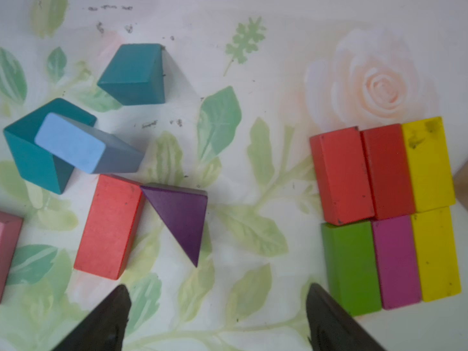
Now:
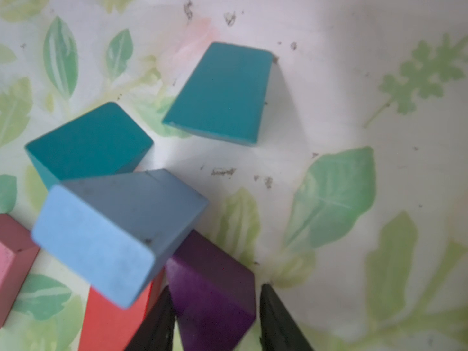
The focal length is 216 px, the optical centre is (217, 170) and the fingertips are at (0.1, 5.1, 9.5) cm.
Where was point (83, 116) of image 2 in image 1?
[40, 108]
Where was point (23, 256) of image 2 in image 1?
[10, 229]
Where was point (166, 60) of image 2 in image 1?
[92, 62]
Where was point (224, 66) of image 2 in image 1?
[130, 55]
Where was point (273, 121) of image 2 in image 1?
[171, 85]
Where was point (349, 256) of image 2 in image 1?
[238, 152]
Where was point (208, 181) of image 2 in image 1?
[141, 132]
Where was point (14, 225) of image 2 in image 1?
out of view
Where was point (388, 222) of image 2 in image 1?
[252, 126]
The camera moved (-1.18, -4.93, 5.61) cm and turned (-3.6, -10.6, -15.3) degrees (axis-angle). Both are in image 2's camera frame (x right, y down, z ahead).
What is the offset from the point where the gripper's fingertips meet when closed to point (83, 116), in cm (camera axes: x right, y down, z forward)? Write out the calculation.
Match in image 1: (40, 108)
Lens distortion: small
With the camera's turn undone = (40, 108) rotated by (3.6, 10.6, 15.3) degrees = (116, 65)
Disparity in y = 65 - 116 = -51 px
Pixels from centre = 65 - 170 = -105 px
Depth = (focal length * move down - pixels from centre * move ahead) / disparity = (216 * (-4.93) - (-105) * 5.61) / (-51) = (-1064.88 - (-589.05)) / (-51) = -475.83 / (-51) = 9.3 cm
Right of the camera ~ -5.7 cm
Down from the camera ~ -2.1 cm
From the fingertips = (right, down, depth) - fingertips = (-5.7, -2.1, 9.3) - (0.1, 5.1, 9.5) = (-5.8, -7.2, -0.2) cm
Would closing now pinch that exact spot? no
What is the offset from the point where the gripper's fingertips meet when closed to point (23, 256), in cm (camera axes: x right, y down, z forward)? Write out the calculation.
Match in image 1: (10, 229)
Lens distortion: small
With the camera's turn undone = (10, 229) rotated by (3.6, 10.6, 15.3) degrees = (72, 164)
Disparity in y = 164 - 256 = -92 px
Pixels from centre = 164 - 170 = -6 px
Depth = (focal length * move down - pixels from centre * move ahead) / disparity = (216 * (-4.93) - (-6) * 5.61) / (-92) = (-1064.88 - (-33.66)) / (-92) = -1031.22 / (-92) = 11.2 cm
Right of the camera ~ -10.0 cm
Down from the camera ~ 4.2 cm
From the fingertips = (right, down, depth) - fingertips = (-10.0, 4.2, 11.2) - (0.1, 5.1, 9.5) = (-10.1, -0.9, 1.7) cm
Would closing now pinch that exact spot? no
